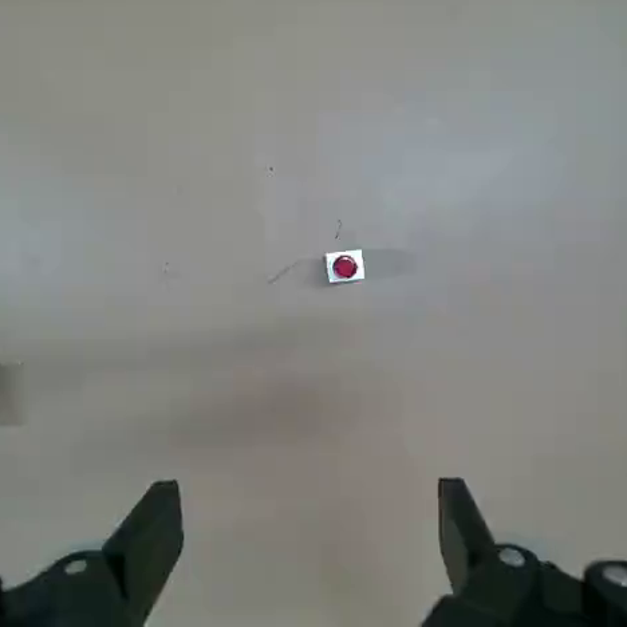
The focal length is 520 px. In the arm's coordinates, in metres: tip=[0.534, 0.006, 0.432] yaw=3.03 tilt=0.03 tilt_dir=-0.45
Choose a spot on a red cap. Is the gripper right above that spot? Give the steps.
Red cap: at (344, 265)
Spot straight below the gripper: (345, 315)
Gap right in the image ~ 0.002 m
Gap up in the image ~ 0.058 m
Image right, in the arm's axes = (cos(yaw), sin(yaw)) = (cos(3.03), sin(3.03)) = (-0.994, 0.111)
Image up, in the arm's axes = (-sin(yaw), cos(yaw)) = (-0.111, -0.994)
Move = gap right * image right + gap up * image up = 0.002 * (-0.994, 0.111) + 0.058 * (-0.111, -0.994) = (-0.008, -0.057) m
Target = tip + move = (0.534, 0.006) + (-0.008, -0.057) = (0.526, -0.051) m
Distance to move = sqrt((-0.008)**2 + (-0.057)**2) = 0.058 m
Lined up (within 0.02 m)? 0.058 >= 0.02, so no
